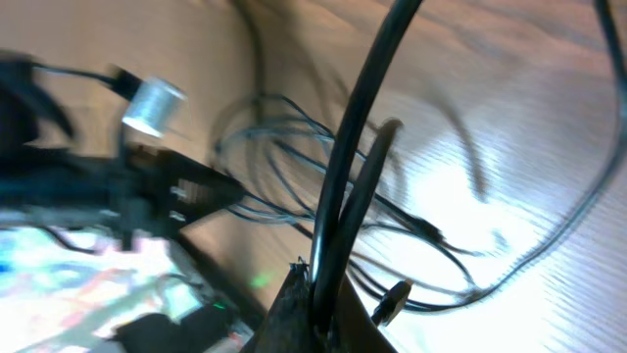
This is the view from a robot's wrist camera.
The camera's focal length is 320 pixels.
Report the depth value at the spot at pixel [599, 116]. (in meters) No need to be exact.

The spot at pixel [599, 116] sits about 0.16m away.

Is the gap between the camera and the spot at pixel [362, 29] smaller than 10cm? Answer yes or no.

no

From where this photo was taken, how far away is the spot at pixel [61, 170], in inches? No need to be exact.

Depth: 9in.

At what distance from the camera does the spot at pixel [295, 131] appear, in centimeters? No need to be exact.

Roughly 32cm.

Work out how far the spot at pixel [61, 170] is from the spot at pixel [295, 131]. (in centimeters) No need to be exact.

About 19cm apart.

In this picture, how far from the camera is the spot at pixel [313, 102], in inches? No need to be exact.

Approximately 11in.

